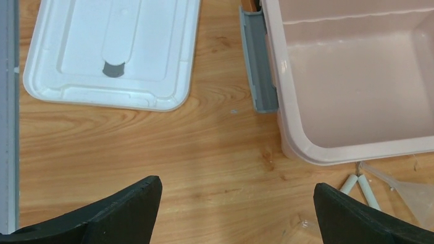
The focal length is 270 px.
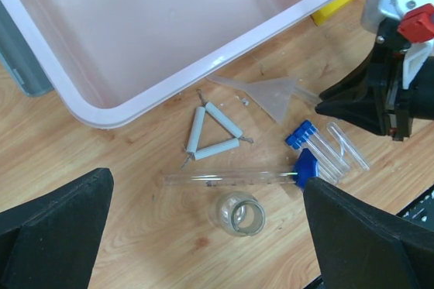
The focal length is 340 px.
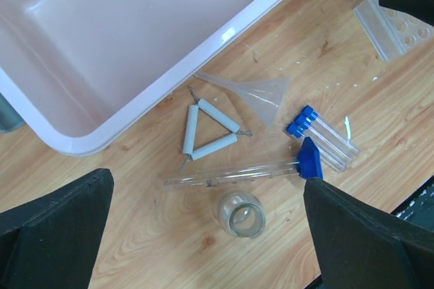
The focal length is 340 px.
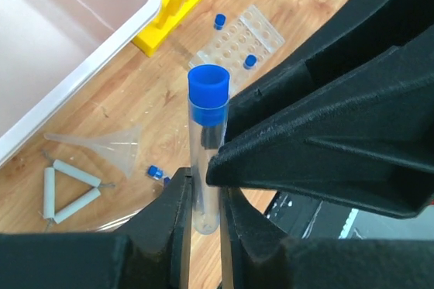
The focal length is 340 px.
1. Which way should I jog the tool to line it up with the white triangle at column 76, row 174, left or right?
left
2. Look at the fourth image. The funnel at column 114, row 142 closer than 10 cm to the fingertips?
no
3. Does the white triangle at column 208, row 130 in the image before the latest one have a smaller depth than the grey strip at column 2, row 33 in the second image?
no
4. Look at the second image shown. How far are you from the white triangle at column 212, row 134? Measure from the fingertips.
approx. 24.6 cm
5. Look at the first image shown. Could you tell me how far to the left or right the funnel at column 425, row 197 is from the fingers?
right 24.7 cm
